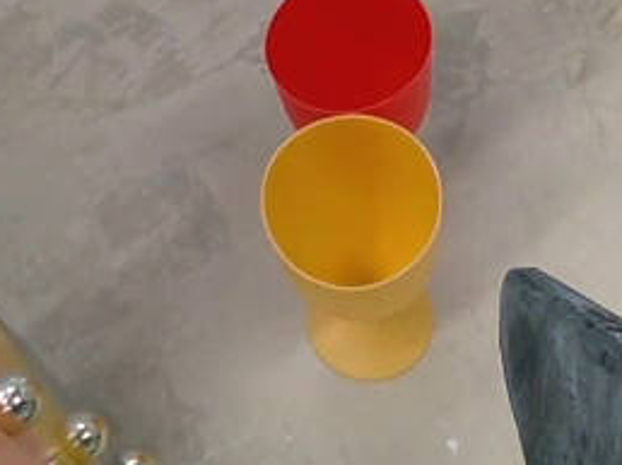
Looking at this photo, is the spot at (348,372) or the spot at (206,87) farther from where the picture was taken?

spot at (206,87)

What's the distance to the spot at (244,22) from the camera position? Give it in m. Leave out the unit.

0.667

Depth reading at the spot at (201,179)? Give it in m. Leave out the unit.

0.619

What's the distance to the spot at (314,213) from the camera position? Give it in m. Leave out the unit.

0.468

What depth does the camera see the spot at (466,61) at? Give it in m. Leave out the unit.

0.635

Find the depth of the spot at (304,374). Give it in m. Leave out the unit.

0.559

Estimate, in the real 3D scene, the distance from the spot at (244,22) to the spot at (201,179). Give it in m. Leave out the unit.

0.128

